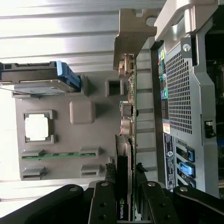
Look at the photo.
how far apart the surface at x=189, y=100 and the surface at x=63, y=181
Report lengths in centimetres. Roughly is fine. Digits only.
29
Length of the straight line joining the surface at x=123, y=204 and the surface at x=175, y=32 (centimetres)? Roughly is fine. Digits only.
23
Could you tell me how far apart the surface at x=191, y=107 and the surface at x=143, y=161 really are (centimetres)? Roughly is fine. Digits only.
18
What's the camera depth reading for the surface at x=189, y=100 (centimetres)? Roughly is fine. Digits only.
23
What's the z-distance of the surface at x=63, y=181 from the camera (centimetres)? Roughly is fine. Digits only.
38
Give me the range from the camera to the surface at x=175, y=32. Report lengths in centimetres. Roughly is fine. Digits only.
26
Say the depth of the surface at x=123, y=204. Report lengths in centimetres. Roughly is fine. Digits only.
13
